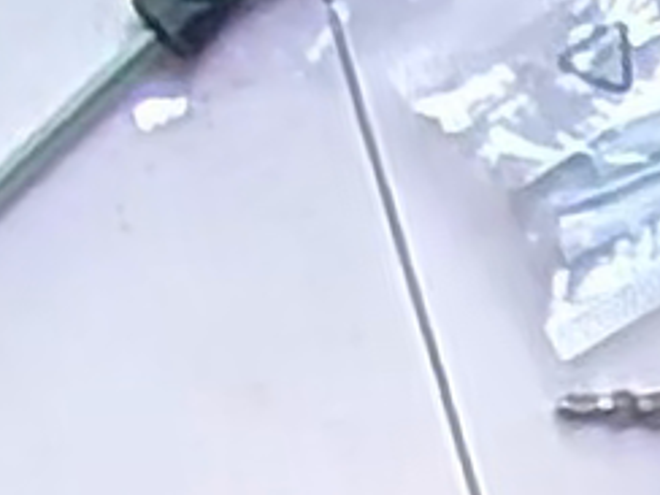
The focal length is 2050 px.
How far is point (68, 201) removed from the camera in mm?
408

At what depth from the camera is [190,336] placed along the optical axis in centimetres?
41.5

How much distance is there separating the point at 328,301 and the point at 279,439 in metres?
0.03

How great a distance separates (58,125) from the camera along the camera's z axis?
40.4 cm

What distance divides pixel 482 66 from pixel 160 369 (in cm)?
8.9

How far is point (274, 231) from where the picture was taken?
1.349 feet

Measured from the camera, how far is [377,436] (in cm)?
41.6

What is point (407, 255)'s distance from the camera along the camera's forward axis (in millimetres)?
411

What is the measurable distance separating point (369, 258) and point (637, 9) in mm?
73

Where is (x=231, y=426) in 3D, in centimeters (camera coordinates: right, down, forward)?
(-2.0, 3.6, 41.7)

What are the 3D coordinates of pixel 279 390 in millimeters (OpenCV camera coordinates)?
(-10, 29, 416)

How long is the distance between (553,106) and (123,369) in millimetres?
101

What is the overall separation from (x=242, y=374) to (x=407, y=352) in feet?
0.11

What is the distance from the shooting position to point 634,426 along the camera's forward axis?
41.5 cm

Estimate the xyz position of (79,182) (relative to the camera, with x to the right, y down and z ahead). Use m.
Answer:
(-0.049, -0.013, 0.407)

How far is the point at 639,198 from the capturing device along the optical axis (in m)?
0.40

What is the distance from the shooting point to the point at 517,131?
39.4 cm
